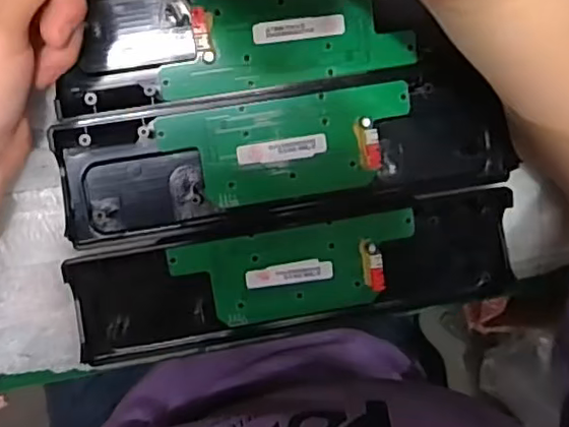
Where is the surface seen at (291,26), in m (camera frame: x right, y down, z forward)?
(0.003, -0.100, 0.326)

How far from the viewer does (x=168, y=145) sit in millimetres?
327

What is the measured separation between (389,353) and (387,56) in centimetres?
28.3

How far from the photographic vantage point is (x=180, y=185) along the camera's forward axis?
339 mm

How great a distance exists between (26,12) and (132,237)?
13.9cm

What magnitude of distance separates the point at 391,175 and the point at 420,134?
0.092ft

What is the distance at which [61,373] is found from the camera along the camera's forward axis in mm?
355

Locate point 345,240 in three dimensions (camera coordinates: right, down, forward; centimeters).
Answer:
(3.4, 1.5, 35.1)

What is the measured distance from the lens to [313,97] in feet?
1.098

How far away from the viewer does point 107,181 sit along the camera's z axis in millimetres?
331

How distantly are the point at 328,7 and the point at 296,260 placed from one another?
139mm

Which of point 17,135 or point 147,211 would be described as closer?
point 17,135

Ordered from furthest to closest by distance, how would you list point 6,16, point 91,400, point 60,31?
point 91,400 → point 60,31 → point 6,16

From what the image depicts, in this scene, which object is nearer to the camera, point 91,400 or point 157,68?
point 157,68

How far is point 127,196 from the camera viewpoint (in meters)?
0.335

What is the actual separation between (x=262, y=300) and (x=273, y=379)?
12.7 cm

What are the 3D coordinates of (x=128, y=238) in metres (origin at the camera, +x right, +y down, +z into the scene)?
(-0.086, 0.014, 0.336)

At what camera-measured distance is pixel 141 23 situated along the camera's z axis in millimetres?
319

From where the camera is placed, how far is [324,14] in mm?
328

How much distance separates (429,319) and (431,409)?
999 mm

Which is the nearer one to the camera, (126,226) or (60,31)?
(60,31)

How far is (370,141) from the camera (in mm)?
337

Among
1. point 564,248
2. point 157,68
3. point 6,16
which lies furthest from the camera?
point 564,248
